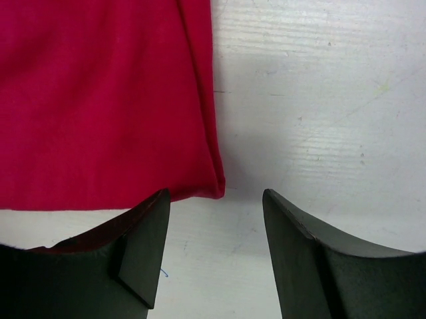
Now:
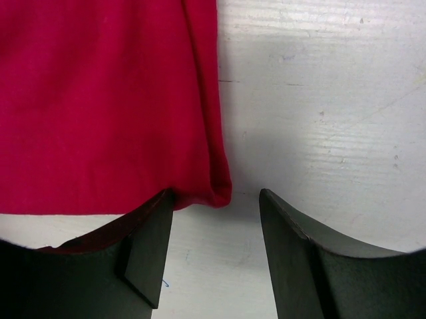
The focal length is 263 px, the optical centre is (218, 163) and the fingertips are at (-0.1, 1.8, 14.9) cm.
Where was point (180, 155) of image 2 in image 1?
[180, 155]
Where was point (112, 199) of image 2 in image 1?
[119, 194]
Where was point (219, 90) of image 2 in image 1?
[214, 99]
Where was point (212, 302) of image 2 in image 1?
[208, 289]
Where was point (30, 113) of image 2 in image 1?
[46, 120]
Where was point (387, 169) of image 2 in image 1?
[355, 165]
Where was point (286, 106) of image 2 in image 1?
[270, 113]
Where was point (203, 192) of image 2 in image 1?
[201, 187]
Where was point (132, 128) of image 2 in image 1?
[138, 132]
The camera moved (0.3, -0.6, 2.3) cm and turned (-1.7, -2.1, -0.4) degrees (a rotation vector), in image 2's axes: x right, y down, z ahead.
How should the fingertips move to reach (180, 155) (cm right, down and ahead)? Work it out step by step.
Same point in image 1: (180, 155)
Lens distortion: small
Without the rotation = (180, 155) rotated by (1.7, 2.1, 0.4) degrees = (190, 147)
Parallax in x = 190 - 180 = 10 px
Pixels from centre = 190 - 218 = -28 px
Depth = (focal length * move right - pixels from centre * move ahead) / parallax = (263 * 0.3 - (-28) * 2.3) / 10 = (78.9 - (-64.4)) / 10 = 143.3 / 10 = 14.3 cm
Right of the camera = (x - centre x) * depth / focal length = (180 - 218) * 14.3 / 263 = -2.1 cm
Down from the camera = (y - centre y) * depth / focal length = (155 - 163) * 14.3 / 263 = -0.4 cm
Offset = (right, down, depth) - fingertips = (-2.1, -0.4, 14.3) - (-0.1, 1.8, 14.9) = (-2.0, -2.2, -0.6) cm
Between the fingers? no
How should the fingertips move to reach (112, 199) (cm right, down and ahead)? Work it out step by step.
Same point in image 1: (119, 194)
Lens distortion: small
Without the rotation = (119, 194) rotated by (1.7, 2.1, 0.4) degrees = (130, 185)
Parallax in x = 130 - 112 = 18 px
Pixels from centre = 130 - 218 = -88 px
Depth = (focal length * move right - pixels from centre * move ahead) / parallax = (263 * 0.3 - (-88) * 2.3) / 18 = (78.9 - (-202.4)) / 18 = 281.3 / 18 = 15.6 cm
Right of the camera = (x - centre x) * depth / focal length = (112 - 218) * 15.6 / 263 = -6.3 cm
Down from the camera = (y - centre y) * depth / focal length = (199 - 163) * 15.6 / 263 = 2.1 cm
Offset = (right, down, depth) - fingertips = (-6.3, 2.1, 15.6) - (-0.1, 1.8, 14.9) = (-6.2, 0.3, 0.7) cm
Between the fingers? no
